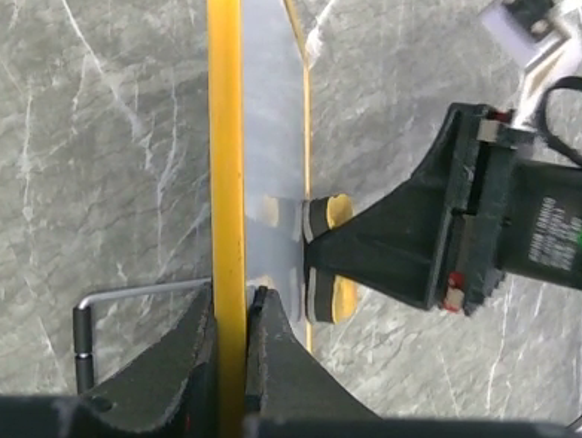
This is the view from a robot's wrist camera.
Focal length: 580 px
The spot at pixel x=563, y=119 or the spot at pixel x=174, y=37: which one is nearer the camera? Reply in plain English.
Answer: The spot at pixel x=174, y=37.
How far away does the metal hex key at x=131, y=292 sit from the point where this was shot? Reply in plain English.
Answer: I'd estimate 34.8cm.
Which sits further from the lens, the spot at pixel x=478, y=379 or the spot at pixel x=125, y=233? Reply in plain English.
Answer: The spot at pixel x=478, y=379 is further away.
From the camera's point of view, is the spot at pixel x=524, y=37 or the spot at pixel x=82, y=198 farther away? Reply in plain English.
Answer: The spot at pixel x=82, y=198 is deeper.
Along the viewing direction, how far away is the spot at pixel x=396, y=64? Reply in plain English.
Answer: The spot at pixel x=396, y=64 sits about 44.7cm away.
